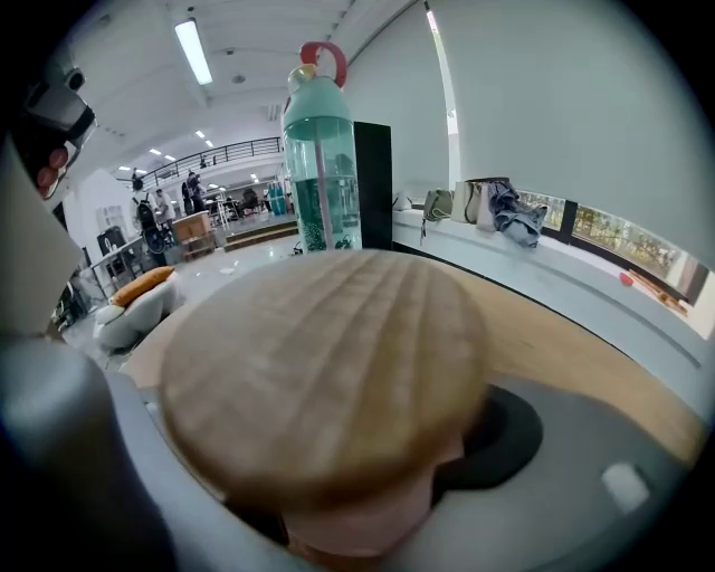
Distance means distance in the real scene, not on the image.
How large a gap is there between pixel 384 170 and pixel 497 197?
0.767 m

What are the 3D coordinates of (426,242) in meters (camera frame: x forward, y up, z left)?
(1.274, 0.319, -0.545)

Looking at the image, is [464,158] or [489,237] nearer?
[489,237]

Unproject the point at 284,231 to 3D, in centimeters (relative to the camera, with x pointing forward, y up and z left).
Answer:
(293.3, 95.6, 138.1)

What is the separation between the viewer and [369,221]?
1.218m

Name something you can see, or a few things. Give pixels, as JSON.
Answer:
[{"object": "round wooden lid", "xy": [325, 368]}, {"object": "tall teal water bottle", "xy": [323, 168]}]

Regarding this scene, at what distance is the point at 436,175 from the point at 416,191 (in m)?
0.274

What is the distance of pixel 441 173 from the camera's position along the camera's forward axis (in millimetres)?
1157

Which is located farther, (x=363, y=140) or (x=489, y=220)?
(x=363, y=140)

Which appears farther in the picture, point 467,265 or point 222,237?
point 222,237

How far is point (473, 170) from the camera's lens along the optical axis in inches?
36.62

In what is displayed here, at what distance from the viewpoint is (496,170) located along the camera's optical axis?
0.782 metres

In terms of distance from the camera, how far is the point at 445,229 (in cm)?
106.3

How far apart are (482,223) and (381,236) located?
0.732 meters

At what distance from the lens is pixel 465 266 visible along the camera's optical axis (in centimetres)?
102.0

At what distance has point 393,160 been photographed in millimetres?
1543

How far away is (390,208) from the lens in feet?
4.036

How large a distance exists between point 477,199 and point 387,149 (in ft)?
2.311
